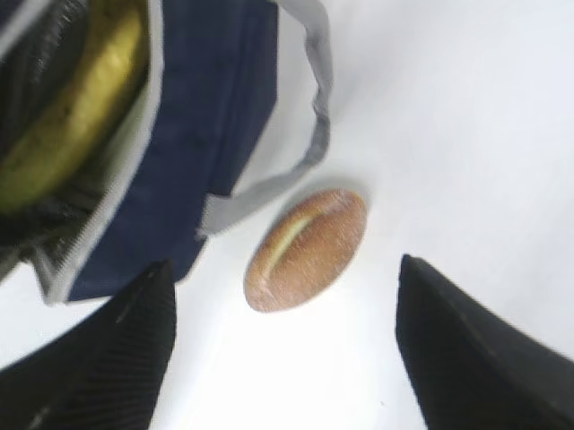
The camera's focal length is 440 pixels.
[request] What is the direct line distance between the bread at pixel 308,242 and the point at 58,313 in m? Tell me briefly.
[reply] 0.225 m
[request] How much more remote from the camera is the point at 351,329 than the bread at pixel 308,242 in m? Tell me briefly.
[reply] Around 0.062 m deeper.
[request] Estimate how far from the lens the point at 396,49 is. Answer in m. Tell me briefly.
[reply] About 0.375 m from the camera.
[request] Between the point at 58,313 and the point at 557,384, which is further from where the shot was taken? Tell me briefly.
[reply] Looks like the point at 58,313.
